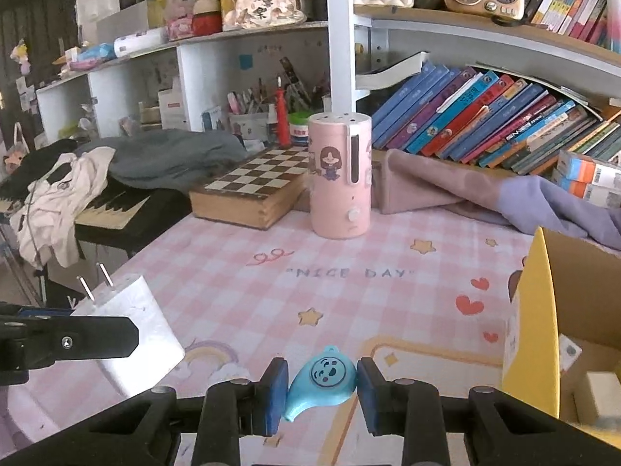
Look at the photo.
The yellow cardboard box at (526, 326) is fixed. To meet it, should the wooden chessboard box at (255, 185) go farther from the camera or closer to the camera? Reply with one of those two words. Closer
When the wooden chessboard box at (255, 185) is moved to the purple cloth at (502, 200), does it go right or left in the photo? Right
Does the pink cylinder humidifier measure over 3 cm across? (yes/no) Yes
